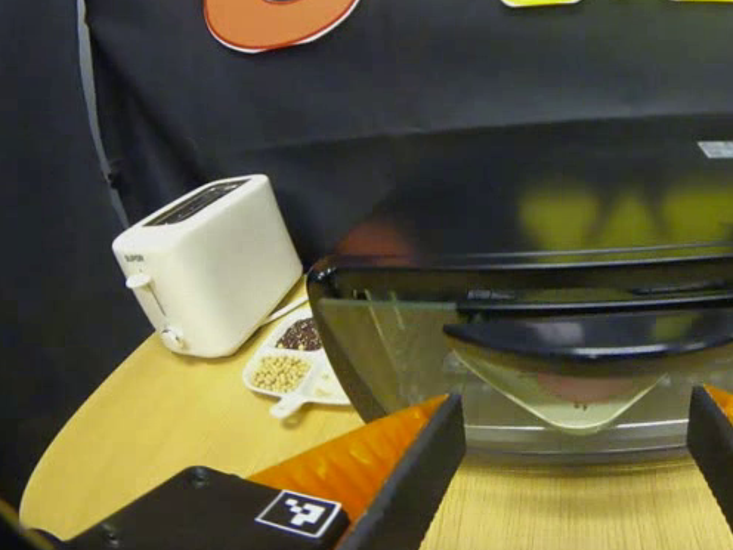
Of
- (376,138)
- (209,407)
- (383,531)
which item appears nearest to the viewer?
(383,531)

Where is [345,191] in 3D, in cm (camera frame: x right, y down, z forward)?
(-3.1, -12.1, 62.1)

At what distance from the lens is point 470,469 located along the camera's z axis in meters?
0.301

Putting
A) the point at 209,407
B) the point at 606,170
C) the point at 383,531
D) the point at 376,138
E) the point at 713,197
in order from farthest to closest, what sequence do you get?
1. the point at 376,138
2. the point at 209,407
3. the point at 606,170
4. the point at 713,197
5. the point at 383,531

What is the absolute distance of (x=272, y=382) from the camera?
42.1 centimetres

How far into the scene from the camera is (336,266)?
0.724 ft

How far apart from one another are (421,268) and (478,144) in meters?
0.379

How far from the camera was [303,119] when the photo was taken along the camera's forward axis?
0.592 meters

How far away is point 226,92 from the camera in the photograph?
615 mm

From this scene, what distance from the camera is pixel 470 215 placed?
24.3cm

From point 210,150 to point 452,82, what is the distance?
15.02 inches

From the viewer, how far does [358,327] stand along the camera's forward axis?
230mm

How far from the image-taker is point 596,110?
17.83 inches

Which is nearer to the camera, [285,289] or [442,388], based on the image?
[442,388]

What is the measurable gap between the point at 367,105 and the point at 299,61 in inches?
4.73

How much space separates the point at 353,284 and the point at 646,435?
0.187m

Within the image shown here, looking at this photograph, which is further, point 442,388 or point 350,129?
point 350,129

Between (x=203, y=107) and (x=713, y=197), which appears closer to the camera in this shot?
(x=713, y=197)

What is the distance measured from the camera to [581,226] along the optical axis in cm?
19.9

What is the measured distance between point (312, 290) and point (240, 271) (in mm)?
297

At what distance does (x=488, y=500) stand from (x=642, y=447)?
0.107m

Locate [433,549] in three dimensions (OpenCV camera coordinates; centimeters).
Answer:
(1.7, 19.3, 25.1)

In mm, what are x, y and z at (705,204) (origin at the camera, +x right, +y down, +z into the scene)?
(164, -36, 185)
